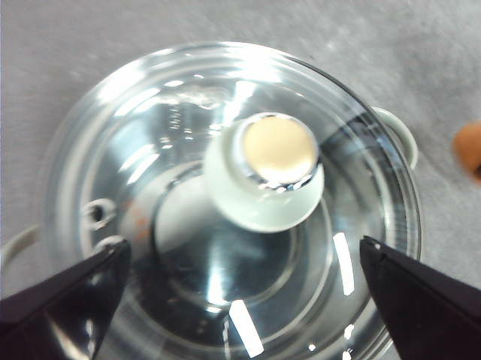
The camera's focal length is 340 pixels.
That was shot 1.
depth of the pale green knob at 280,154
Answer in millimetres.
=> 171mm
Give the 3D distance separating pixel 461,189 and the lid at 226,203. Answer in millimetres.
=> 374mm
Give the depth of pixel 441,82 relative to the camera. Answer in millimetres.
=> 498mm
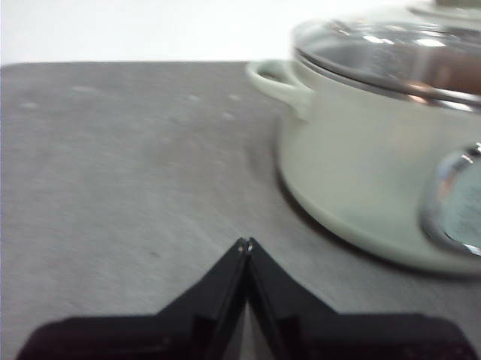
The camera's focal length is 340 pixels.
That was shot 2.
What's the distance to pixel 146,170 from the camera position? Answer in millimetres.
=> 368mm
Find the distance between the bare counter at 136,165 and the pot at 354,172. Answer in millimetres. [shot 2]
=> 243mm
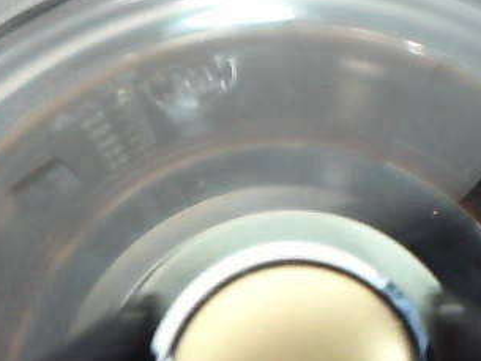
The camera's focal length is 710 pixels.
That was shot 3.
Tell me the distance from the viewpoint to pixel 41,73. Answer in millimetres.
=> 181mm
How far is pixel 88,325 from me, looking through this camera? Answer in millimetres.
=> 198mm
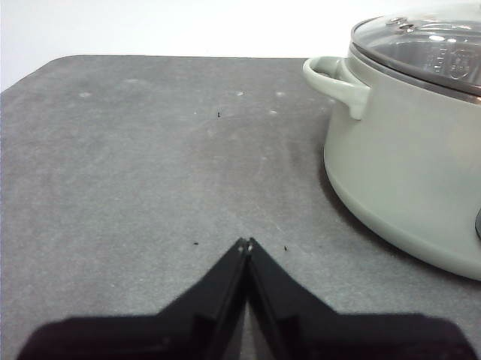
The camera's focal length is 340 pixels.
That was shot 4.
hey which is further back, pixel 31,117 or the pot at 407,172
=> pixel 31,117
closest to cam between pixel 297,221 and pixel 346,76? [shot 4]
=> pixel 346,76
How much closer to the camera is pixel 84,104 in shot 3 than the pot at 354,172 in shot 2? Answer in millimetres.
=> 45mm
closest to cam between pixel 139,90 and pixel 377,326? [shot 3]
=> pixel 377,326
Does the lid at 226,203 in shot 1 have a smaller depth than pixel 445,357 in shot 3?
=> no
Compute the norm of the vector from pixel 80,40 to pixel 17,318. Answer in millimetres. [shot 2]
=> 608mm
